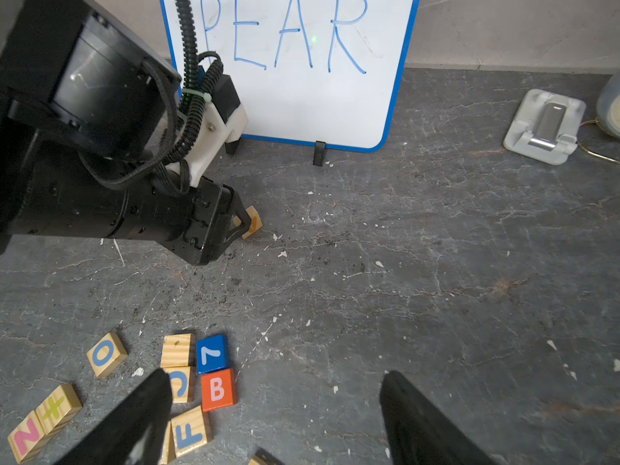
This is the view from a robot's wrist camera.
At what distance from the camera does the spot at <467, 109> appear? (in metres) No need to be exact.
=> 0.41 m from the camera.
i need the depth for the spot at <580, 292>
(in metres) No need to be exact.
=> About 0.29 m from the camera.
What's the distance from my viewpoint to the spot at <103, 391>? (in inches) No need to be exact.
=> The depth is 10 in.
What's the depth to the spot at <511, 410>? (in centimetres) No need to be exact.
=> Its depth is about 25 cm.
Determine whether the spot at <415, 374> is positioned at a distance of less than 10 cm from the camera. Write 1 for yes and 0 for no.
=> 0
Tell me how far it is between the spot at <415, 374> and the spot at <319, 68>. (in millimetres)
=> Looks like 324 mm.
